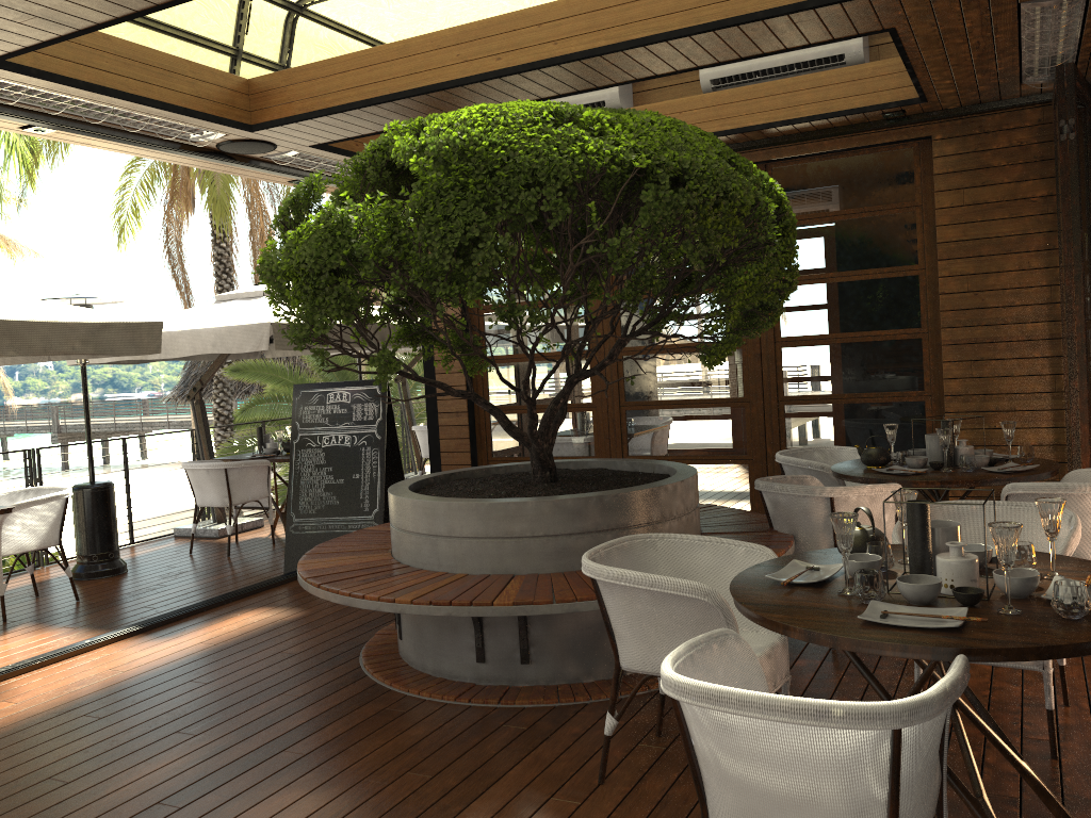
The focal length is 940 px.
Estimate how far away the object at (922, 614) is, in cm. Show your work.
Opposite edges: (863, 612), (986, 621)
True size ≈ 31.3 cm
Size in pixels = √((986 - 863)² + (621 - 612)²) = 123 px
Depth = focal length × true size / size in pixels = 940 × 31.3 / 123 = 239.2 cm
